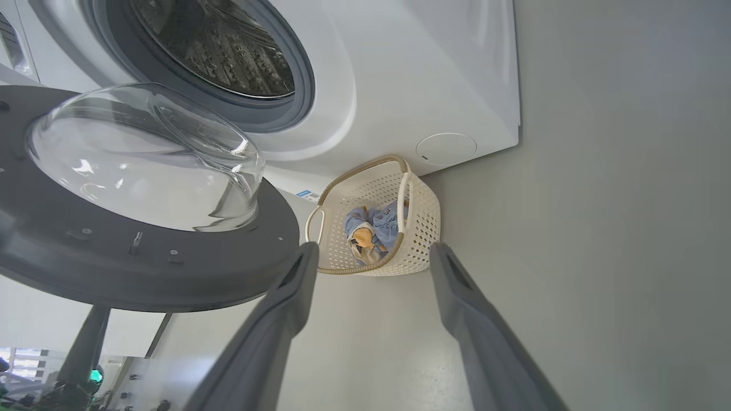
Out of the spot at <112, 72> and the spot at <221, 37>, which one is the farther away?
Of the two, the spot at <112, 72> and the spot at <221, 37>, the farther is the spot at <221, 37>.
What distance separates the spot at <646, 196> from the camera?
The range from the camera to the spot at <646, 196> is 33.6 cm.
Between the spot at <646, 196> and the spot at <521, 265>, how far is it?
The estimated distance from the spot at <646, 196> to the spot at <521, 265> is 17.1 cm.
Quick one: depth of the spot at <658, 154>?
The spot at <658, 154> appears at a camera distance of 34.1 cm.
